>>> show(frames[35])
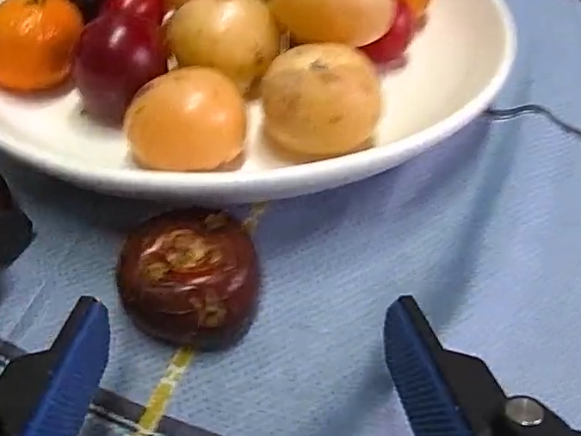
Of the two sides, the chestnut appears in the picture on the left.
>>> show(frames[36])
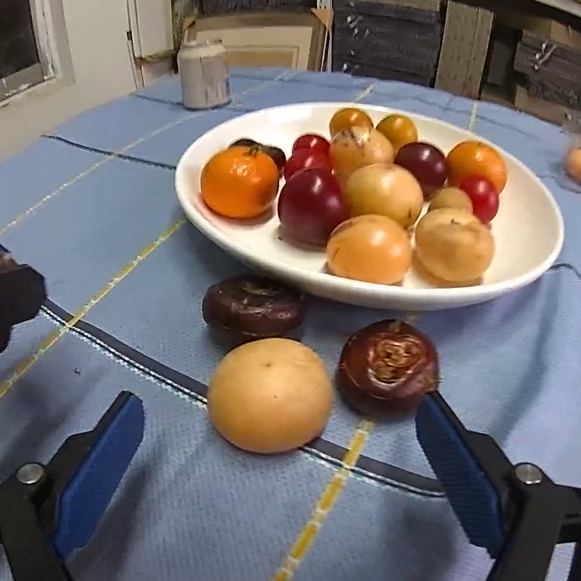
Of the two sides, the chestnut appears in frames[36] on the right.
